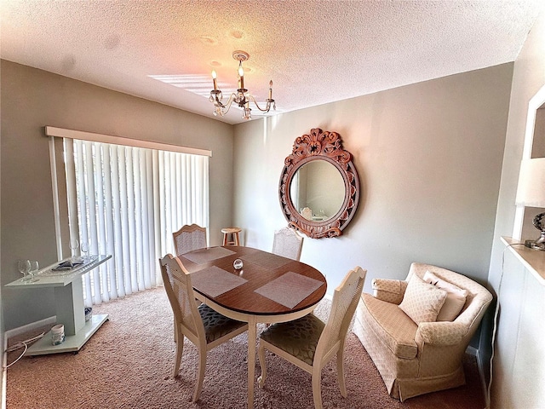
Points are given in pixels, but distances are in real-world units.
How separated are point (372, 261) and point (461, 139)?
1.51m

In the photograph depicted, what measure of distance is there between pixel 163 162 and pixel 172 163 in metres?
0.13

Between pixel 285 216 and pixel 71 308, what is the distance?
2.55 meters

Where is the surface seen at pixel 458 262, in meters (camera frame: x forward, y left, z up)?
(2.06, -1.76, -0.55)

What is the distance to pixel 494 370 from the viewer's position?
59.2 inches

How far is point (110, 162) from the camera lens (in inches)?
101

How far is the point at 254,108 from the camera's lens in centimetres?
302

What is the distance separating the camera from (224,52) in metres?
1.73

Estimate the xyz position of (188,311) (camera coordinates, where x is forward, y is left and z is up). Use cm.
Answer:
(149, 57, -73)

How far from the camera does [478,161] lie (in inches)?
76.3

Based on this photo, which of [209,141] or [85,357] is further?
[209,141]

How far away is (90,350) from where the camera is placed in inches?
76.2

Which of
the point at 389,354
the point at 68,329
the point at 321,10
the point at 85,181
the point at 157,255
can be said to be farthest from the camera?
the point at 157,255

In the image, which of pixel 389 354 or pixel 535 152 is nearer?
pixel 535 152

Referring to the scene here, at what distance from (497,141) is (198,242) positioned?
3.17m

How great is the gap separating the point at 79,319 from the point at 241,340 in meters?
1.57

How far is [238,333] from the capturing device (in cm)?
166

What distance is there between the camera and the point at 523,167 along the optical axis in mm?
1063

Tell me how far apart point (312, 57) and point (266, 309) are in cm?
195

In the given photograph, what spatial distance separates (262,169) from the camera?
3623mm

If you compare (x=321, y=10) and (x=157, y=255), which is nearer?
(x=321, y=10)

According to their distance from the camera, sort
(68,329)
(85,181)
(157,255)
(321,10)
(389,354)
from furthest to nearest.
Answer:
(157,255) → (85,181) → (68,329) → (389,354) → (321,10)

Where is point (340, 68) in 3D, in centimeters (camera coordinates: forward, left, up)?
(196, -61, 123)
